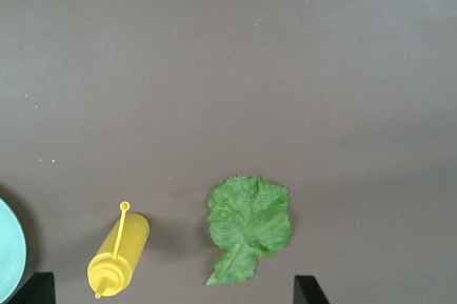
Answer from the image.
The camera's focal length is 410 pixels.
Query: The yellow squeeze bottle stays put; if you carried the green lettuce leaf there, would you move it right or left across the image?
(A) right
(B) left
Result: (B) left
Query: Can you tell me whether moving the gripper 60 cm forward would bring its fingertips beyond the green lettuce leaf?
(A) Yes
(B) No
Result: (A) Yes
